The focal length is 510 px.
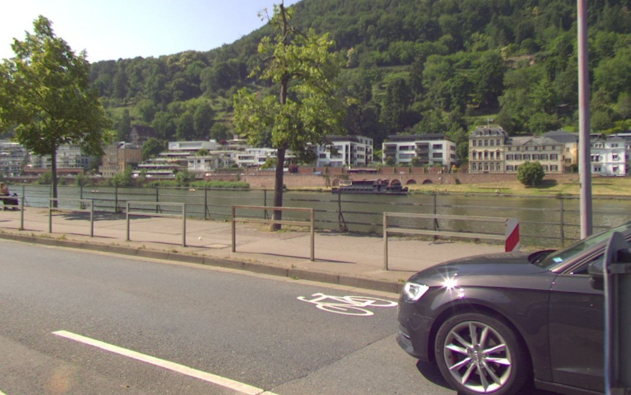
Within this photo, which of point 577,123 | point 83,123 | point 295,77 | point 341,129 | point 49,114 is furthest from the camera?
point 83,123

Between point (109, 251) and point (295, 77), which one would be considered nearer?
point (109, 251)

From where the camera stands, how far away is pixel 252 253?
36.4 ft

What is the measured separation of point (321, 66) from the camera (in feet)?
41.7

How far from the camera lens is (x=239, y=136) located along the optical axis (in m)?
13.8

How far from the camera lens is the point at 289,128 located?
13.1m

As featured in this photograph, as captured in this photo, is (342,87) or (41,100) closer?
(342,87)

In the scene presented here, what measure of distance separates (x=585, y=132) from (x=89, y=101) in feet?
60.6

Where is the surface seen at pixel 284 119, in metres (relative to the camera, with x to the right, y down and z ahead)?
(-0.81, -1.96, 13.12)

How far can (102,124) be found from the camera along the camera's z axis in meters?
22.3

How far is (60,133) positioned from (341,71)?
14.8 metres

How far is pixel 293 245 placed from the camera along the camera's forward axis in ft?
40.2

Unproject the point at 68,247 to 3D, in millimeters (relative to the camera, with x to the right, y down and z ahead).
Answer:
(-6064, 1185, 12376)

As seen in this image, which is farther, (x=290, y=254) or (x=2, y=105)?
(x=2, y=105)

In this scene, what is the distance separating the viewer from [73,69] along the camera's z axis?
20464 millimetres

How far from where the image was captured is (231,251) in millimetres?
11515

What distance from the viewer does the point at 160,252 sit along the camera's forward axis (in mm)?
11586

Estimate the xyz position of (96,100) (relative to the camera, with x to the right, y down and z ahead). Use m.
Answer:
(-8.87, -3.82, 20.19)

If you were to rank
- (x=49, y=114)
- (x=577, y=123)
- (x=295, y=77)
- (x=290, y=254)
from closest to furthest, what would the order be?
(x=577, y=123) < (x=290, y=254) < (x=295, y=77) < (x=49, y=114)

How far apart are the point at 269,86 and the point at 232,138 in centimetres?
192

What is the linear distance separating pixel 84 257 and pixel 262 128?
212 inches

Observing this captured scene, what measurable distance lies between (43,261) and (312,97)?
832 cm

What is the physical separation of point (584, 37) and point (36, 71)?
18.9 metres
